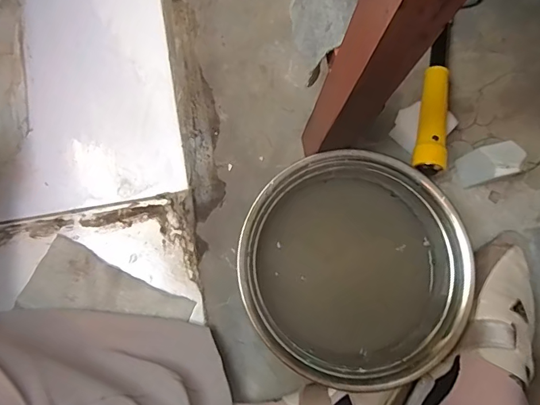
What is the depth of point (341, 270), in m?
0.442
